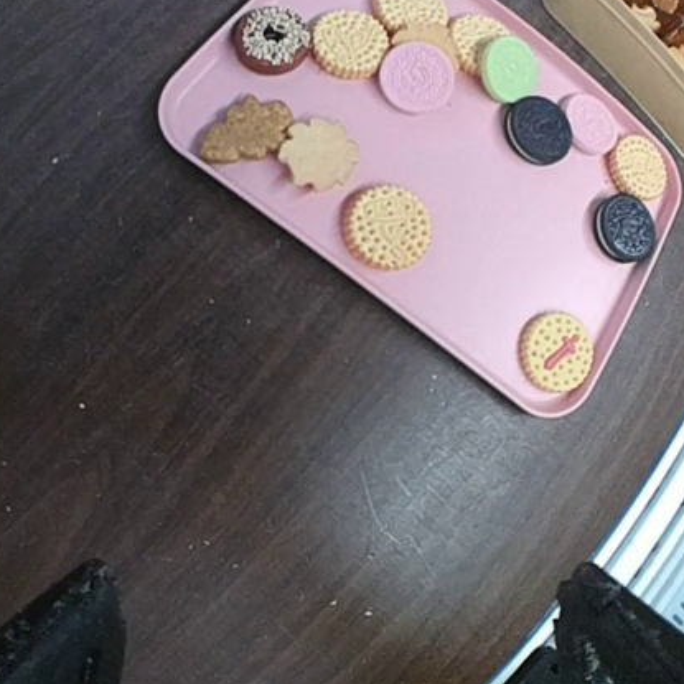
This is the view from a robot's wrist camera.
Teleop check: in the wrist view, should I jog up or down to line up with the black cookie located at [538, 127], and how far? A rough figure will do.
0.06 m up
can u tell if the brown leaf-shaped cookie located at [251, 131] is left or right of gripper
left
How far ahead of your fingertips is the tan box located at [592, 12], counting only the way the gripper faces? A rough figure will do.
roughly 0.32 m
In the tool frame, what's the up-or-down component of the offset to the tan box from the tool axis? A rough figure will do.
0.15 m up
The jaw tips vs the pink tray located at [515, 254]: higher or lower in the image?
lower
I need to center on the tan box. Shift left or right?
right
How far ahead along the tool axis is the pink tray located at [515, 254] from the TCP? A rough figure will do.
roughly 0.25 m
